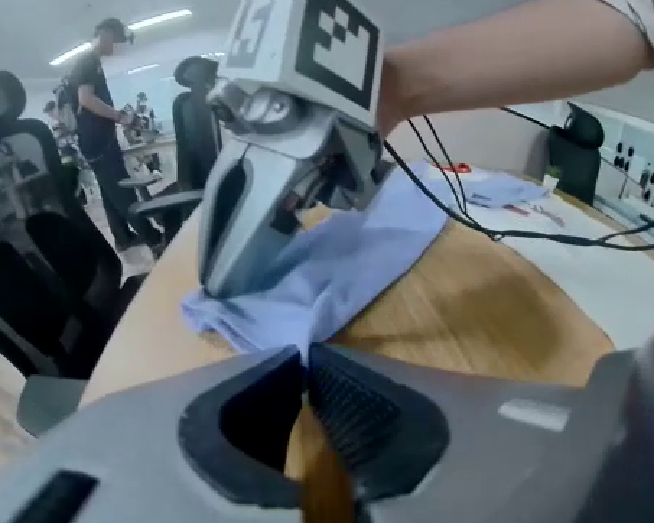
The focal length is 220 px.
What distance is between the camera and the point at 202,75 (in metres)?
0.68

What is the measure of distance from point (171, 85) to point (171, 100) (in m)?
0.31

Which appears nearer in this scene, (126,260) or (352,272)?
(352,272)

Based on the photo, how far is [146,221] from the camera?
1.12 metres

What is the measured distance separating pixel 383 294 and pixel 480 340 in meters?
0.08

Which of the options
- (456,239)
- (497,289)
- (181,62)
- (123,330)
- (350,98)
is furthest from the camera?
(181,62)

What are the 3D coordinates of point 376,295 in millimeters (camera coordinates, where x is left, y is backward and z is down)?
(-38, -169, 26)

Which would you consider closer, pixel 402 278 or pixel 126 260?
pixel 402 278

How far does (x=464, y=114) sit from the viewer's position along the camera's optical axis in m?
0.60

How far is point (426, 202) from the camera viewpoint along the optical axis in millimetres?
316

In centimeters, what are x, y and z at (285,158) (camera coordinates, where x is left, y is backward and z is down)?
(2.1, -10.2, -5.3)

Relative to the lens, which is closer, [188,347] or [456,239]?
[188,347]

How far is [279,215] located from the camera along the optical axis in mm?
112

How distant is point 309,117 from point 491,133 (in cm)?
95.4

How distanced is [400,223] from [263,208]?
20.6 cm

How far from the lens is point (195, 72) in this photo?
650 millimetres

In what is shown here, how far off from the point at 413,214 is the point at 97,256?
2.499ft

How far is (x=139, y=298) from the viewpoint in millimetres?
143

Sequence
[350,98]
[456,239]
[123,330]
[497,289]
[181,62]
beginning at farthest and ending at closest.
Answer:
1. [181,62]
2. [456,239]
3. [497,289]
4. [123,330]
5. [350,98]

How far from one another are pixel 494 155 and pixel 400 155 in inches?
17.73

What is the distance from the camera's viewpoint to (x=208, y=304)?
0.454 feet

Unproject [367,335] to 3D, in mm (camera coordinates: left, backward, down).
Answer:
(-27, -144, 50)

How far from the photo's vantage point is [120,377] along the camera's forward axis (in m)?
0.09
